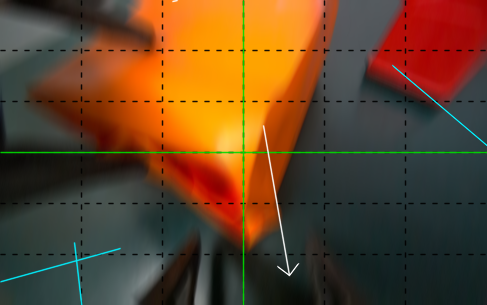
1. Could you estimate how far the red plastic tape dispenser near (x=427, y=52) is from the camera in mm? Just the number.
117
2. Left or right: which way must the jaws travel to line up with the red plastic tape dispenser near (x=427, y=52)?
right
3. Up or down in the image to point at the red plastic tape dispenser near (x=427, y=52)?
up
